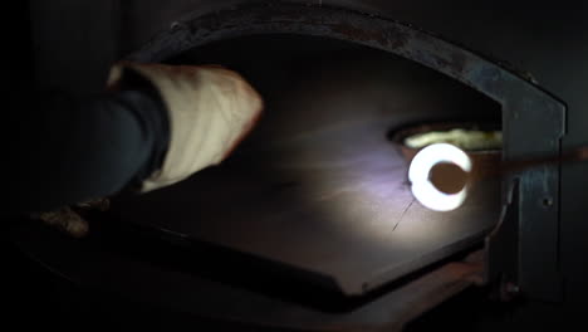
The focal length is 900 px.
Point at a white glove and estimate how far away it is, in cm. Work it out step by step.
Location: (197, 115)
Edges: (194, 67), (201, 169)
Size in the image = sqrt((201 - 194)**2 + (169 - 67)**2) = 102 px
Real size ~ 13.0 cm
Distance = focal length * real size / size in the image = 900 * 13.0 / 102 = 114.7 cm
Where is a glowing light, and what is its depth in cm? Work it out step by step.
Location: (425, 181)
Edges: (435, 210), (439, 143)
Size in the image = sqrt((439 - 435)**2 + (210 - 143)**2) = 67 px
Real size ~ 9.0 cm
Distance = focal length * real size / size in the image = 900 * 9.0 / 67 = 120.9 cm
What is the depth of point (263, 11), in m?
1.305
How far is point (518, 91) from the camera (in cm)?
113.2
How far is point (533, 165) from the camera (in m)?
1.135
